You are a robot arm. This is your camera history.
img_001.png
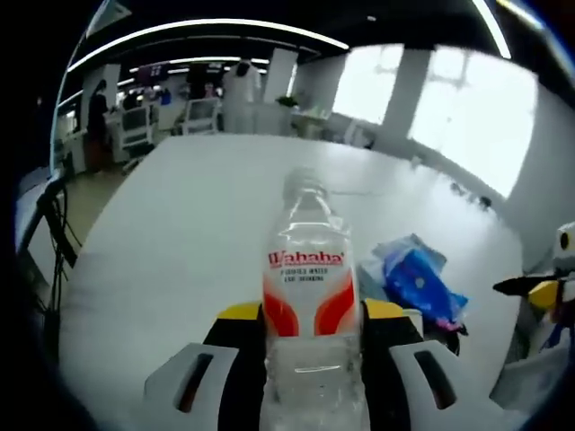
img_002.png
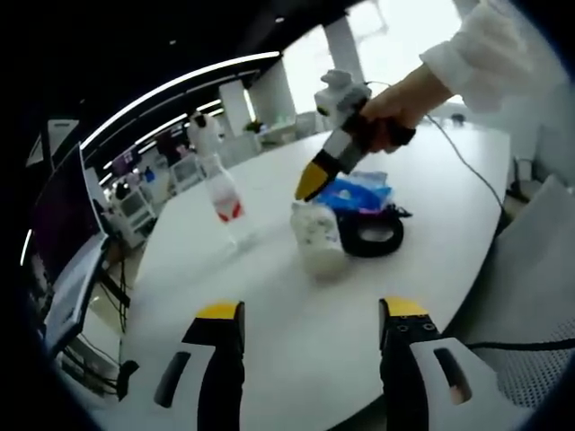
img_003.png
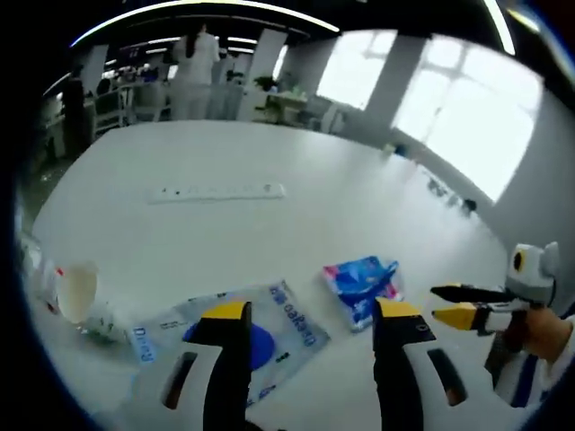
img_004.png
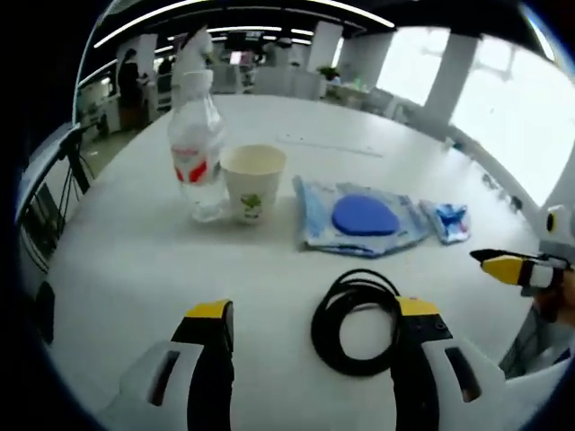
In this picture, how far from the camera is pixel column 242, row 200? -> 20.0 centimeters
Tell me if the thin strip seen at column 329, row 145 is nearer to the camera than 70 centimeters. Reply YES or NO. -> YES
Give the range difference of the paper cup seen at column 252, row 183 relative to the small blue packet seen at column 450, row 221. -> -12.8 centimeters
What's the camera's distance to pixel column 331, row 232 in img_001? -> 10.3 centimeters
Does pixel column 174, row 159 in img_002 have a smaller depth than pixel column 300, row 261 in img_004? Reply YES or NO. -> NO
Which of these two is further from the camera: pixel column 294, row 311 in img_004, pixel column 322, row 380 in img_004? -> pixel column 294, row 311 in img_004
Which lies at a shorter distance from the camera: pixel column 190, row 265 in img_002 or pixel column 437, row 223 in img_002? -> pixel column 437, row 223 in img_002
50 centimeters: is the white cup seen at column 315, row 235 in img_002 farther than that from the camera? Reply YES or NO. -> NO
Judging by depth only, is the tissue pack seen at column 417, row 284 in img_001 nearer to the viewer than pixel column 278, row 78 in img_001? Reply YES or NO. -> YES
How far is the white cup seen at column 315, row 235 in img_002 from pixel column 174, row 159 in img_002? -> 270.2 centimeters
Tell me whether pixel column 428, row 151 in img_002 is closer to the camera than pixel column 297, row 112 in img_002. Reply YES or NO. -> YES
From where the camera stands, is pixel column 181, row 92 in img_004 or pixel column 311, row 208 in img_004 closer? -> pixel column 181, row 92 in img_004
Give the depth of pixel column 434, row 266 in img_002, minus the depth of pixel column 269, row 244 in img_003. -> -9.5 centimeters
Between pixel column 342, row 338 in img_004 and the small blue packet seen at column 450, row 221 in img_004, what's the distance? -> 32.3 centimeters
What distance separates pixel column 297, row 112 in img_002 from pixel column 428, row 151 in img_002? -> 418.7 centimeters
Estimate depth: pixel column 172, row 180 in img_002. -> 214.5 centimeters
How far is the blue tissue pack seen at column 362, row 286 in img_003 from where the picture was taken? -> 26.0 centimeters
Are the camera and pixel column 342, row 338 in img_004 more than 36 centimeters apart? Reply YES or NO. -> NO
